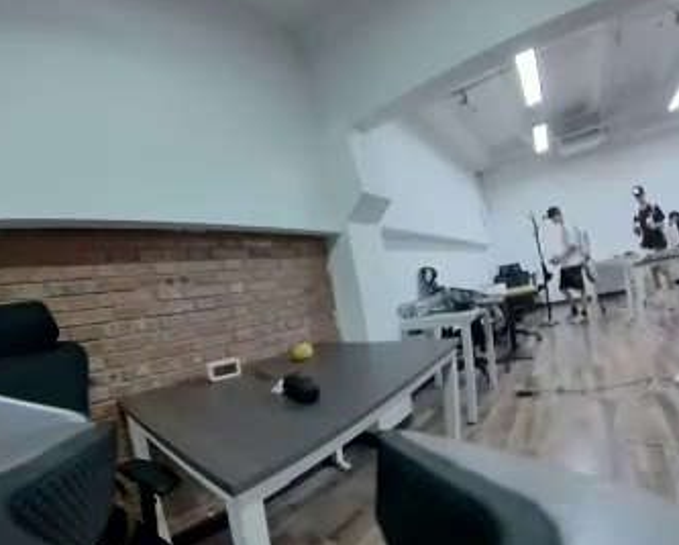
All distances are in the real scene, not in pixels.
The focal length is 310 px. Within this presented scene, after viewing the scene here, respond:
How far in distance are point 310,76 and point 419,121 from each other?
2.483 m

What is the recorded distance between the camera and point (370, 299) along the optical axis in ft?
6.687

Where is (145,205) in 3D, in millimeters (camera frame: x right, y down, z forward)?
(-723, -267, 994)

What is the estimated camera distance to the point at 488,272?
19.533ft

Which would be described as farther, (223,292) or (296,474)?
(223,292)

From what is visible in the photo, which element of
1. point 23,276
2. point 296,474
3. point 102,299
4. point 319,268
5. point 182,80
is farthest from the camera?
point 319,268

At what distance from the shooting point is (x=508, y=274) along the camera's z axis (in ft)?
14.856

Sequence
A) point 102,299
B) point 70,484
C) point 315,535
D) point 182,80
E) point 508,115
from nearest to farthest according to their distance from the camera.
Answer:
1. point 70,484
2. point 102,299
3. point 315,535
4. point 182,80
5. point 508,115

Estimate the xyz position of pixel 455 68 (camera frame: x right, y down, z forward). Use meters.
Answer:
(0.729, -1.152, 1.640)

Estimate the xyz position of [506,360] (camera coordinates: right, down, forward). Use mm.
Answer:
(1830, 912, 3264)

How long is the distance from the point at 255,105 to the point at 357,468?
7.220 feet

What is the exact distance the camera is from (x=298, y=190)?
1767mm

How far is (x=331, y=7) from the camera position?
6.498 feet

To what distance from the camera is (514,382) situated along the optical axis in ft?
8.737

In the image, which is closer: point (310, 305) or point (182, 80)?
point (182, 80)

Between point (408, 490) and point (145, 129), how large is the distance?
141.8 cm

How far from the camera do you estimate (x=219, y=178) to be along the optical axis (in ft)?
4.308

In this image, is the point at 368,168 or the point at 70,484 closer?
the point at 70,484

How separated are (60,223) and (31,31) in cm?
89.3

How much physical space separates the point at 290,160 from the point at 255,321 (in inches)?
38.34

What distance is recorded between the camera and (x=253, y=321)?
1487mm

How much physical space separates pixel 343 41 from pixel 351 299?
1.827m

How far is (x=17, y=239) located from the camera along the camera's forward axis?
2.201ft
